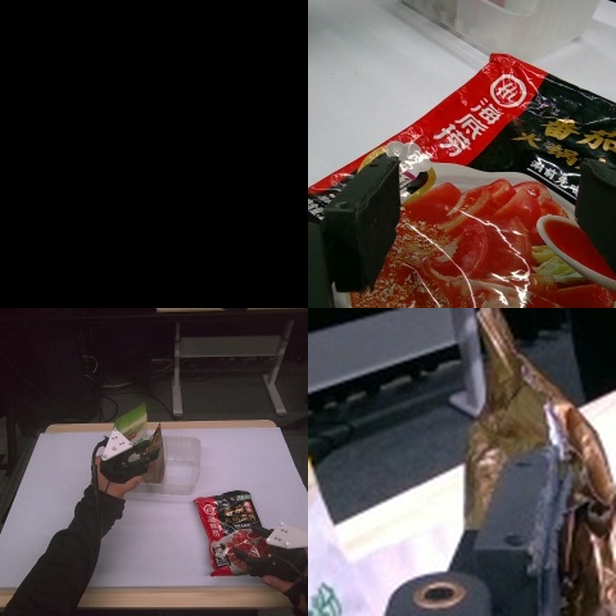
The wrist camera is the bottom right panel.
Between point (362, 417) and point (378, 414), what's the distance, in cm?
about 5.2 cm
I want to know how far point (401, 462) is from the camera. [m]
about 1.804 m
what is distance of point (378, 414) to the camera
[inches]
about 81.8 in
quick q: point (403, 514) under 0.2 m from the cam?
no
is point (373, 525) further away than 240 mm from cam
yes
